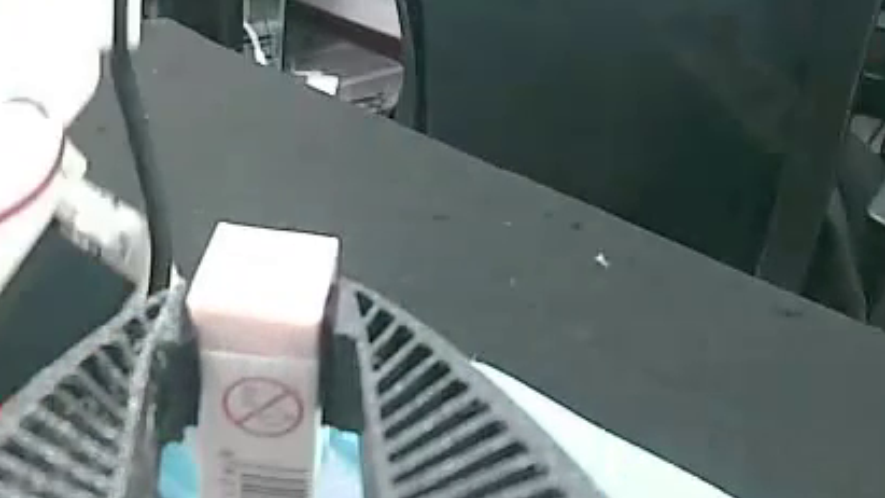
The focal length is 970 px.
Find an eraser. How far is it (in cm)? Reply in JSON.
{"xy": [261, 455], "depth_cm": 13.3}
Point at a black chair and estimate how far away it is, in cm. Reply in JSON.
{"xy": [631, 48], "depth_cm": 70.9}
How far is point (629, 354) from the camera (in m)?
0.407
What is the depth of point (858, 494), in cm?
34.8
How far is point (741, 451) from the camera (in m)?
0.362
